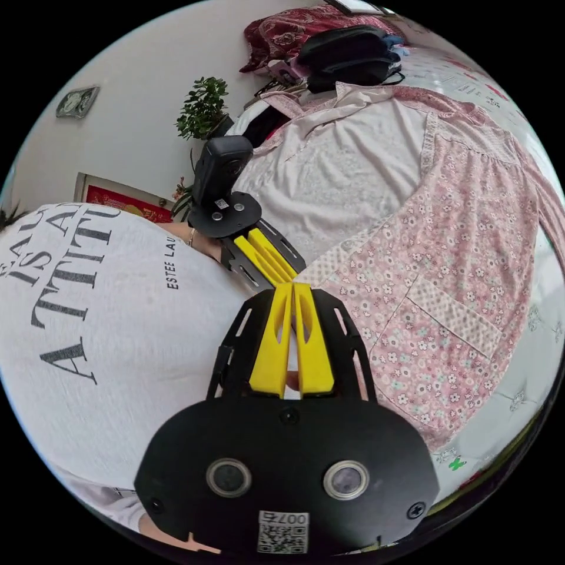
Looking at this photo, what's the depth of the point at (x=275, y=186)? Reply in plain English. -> Roughly 40.5 centimeters from the viewpoint.
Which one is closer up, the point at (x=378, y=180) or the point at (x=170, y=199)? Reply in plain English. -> The point at (x=378, y=180) is in front.
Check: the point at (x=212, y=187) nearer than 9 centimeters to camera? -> no
